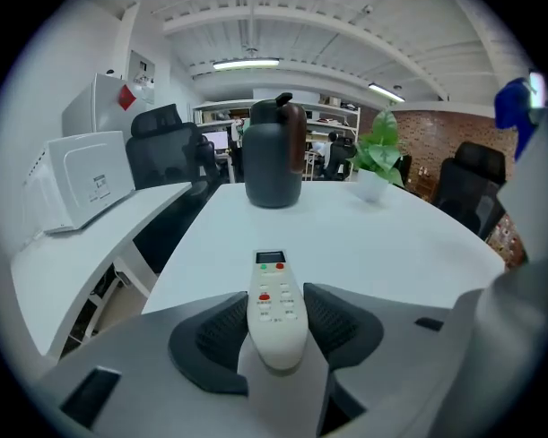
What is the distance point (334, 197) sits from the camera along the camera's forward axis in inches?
13.91

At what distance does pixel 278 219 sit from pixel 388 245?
200 mm

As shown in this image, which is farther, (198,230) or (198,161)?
(198,161)

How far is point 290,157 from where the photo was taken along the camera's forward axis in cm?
19.5

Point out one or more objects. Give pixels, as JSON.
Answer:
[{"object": "slim white remote control", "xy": [275, 302]}]

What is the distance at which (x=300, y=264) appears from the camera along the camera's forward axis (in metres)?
0.160

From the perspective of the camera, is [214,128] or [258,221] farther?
[214,128]

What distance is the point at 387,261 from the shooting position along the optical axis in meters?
0.152

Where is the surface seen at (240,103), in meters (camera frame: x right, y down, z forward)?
(-0.679, -2.372, 2.226)

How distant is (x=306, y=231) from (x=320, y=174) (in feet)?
9.195

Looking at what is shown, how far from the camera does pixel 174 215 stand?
416mm

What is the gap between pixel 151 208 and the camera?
28.0 centimetres

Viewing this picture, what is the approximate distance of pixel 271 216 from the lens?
263mm

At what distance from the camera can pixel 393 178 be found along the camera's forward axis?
0.816 feet

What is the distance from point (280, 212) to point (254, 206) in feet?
0.215

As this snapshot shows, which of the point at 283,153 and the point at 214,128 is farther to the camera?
the point at 214,128

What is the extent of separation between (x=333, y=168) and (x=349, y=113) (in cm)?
177.9

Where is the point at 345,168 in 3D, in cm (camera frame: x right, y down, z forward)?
(128.1, -90.2, 216.9)
